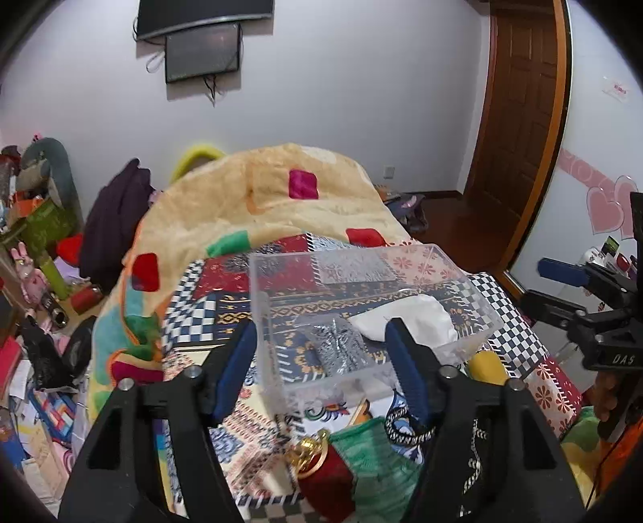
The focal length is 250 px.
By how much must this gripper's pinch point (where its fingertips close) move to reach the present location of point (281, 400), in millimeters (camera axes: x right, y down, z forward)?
(-30, 72, 33)

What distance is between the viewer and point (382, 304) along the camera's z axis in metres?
0.321

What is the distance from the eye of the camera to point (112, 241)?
19.27 inches

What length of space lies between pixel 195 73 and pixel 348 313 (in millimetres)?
1282

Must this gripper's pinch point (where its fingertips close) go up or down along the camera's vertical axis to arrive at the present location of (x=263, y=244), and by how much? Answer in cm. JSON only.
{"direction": "up", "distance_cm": 6.5}

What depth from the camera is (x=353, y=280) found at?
0.326 metres

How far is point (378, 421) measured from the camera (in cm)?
17.4

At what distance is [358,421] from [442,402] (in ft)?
0.566

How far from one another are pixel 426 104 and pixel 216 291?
183.3cm

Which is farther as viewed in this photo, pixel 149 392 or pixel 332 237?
pixel 332 237

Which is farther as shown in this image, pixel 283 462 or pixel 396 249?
pixel 396 249

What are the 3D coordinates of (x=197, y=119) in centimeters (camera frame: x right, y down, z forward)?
(-66.8, -75.2, 104.3)

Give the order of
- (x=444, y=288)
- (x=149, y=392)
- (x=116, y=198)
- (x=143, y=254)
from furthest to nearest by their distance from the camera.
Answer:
(x=116, y=198), (x=143, y=254), (x=444, y=288), (x=149, y=392)

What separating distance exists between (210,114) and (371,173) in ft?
3.725

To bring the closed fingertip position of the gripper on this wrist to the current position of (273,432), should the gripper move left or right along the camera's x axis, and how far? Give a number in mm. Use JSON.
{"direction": "left", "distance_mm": 44}

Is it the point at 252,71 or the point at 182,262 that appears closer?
the point at 182,262

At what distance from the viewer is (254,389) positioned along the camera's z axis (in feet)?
0.699

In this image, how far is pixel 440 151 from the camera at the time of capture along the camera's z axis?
171.8 centimetres

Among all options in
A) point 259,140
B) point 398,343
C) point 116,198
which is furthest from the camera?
point 259,140

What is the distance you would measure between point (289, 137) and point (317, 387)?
141.4 centimetres

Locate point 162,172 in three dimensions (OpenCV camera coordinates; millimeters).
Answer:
(-914, -502, 1139)

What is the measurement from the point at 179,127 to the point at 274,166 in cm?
88.9

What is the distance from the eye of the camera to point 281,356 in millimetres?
248

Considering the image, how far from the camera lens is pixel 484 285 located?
0.370 metres

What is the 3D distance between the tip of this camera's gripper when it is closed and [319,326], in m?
0.138

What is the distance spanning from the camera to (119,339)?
1.120 feet

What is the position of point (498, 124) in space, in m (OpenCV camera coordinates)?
(1.413, -1.082, 1.380)
